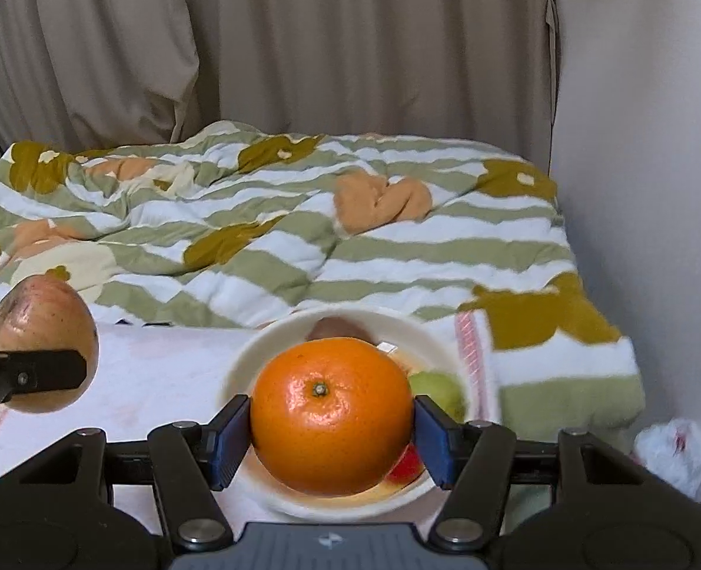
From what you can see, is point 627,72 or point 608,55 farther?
point 608,55

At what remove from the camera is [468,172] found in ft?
3.341

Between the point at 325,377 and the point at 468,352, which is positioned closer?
the point at 325,377

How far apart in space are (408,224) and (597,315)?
1.516 ft

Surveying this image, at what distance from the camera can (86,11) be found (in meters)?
1.033

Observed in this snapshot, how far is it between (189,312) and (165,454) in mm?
622

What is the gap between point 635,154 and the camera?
0.739 m

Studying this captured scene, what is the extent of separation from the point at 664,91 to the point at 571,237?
0.571 m

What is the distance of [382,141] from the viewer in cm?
124.4

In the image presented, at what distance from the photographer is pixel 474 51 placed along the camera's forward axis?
3.969 feet

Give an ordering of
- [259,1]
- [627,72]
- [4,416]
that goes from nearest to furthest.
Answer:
[4,416]
[627,72]
[259,1]

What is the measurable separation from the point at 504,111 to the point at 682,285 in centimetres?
91.1

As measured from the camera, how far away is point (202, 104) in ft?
4.432

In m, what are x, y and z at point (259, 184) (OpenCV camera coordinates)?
(-0.223, -0.252, 1.060)

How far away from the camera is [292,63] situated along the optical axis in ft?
4.250

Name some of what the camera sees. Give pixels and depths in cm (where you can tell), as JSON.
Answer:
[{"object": "wall", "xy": [676, 173], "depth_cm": 60.1}, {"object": "crumpled white bag", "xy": [673, 450], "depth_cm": 52.3}, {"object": "bowl", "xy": [258, 350], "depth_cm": 37.1}, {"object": "striped flowered quilt", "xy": [299, 232], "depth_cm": 82.1}, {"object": "brown fruit", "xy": [338, 329]}, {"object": "apple", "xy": [40, 326], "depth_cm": 16.1}]

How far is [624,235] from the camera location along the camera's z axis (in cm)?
81.8

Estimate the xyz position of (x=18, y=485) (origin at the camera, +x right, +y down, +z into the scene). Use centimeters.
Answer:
(-5.8, 3.5, 5.5)
